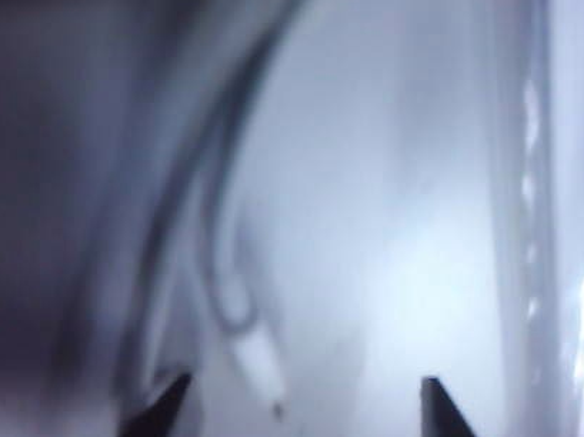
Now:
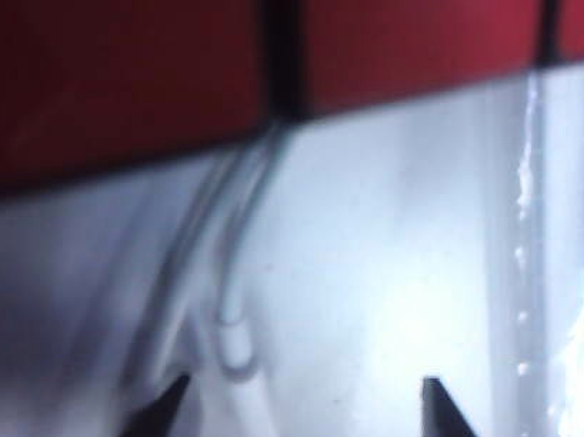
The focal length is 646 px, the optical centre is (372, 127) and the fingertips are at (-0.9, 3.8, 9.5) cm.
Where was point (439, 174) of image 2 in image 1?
[439, 101]
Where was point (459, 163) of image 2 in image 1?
[460, 96]
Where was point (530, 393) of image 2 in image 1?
[541, 337]
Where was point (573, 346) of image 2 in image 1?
out of view
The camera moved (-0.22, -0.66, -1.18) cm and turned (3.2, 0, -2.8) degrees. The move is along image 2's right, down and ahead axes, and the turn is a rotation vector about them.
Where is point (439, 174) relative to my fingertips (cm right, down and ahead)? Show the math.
In image 1: (439, 101)
Lens distortion: small
Corrected for the turn = (439, 101) rotated by (-3.2, 0, 2.8) degrees = (439, 140)
Parallax in y = 140 - 174 = -34 px
Pixels from centre = 140 - 127 = 13 px
Depth = (focal length × move down - pixels from centre × move ahead) / parallax = (646 × (-0.66) - 13 × (-1.18)) / (-34) = (-426.36 - (-15.34)) / (-34) = -411.02 / (-34) = 12.1 cm
Right of the camera = (x - centre x) × depth / focal length = (439 - 372) × 12.1 / 646 = 1.3 cm
Down from the camera = (y - centre y) × depth / focal length = (174 - 127) × 12.1 / 646 = 0.9 cm
From the fingertips = (right, down, depth) - fingertips = (1.3, 0.9, 12.1) - (-0.9, 3.8, 9.5) = (2.2, -2.9, 2.6) cm
Would the fingertips close on that exact spot? no
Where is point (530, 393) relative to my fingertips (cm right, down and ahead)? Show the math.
In image 1: (541, 337)
Lens distortion: small
Corrected for the turn = (541, 337) rotated by (-3.2, 0, 2.8) degrees = (533, 386)
Parallax in y = 386 - 393 = -7 px, too small to triangulate
Depth by eye ≈ 15.3 cm
Right of the camera = (x - centre x) × depth / focal length = (530 - 372) × 15.3 / 646 = 3.7 cm
Down from the camera = (y - centre y) × depth / focal length = (393 - 127) × 15.3 / 646 = 6.3 cm
From the fingertips = (right, down, depth) - fingertips = (3.7, 6.3, 15.3) - (-0.9, 3.8, 9.5) = (4.6, 2.5, 5.8) cm
Would the fingertips close on that exact spot? no
